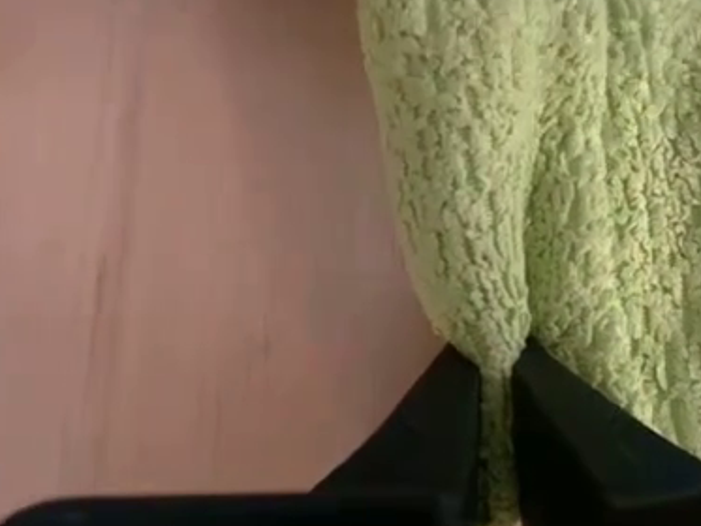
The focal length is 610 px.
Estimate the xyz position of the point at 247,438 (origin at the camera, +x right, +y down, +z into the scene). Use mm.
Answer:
(-16, 29, 102)

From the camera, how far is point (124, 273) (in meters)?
0.10

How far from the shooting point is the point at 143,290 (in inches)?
4.10

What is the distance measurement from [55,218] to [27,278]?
11 mm

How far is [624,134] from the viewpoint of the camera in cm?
10.9

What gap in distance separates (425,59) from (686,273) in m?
0.06

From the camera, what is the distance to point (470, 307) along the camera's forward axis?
0.322 ft

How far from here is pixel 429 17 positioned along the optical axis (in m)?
0.10

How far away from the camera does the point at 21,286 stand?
10.6cm

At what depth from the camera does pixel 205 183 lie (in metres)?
0.10

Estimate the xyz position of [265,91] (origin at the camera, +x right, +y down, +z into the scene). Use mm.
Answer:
(-14, -29, 107)

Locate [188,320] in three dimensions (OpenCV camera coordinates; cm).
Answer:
(-2.6, 0.9, 10.4)

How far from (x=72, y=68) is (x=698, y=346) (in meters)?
0.12

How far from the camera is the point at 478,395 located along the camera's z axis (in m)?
0.08

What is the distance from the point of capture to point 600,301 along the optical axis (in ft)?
0.34

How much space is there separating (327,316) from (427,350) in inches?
0.70

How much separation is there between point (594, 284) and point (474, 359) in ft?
0.09

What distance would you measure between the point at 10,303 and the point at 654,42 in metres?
0.12
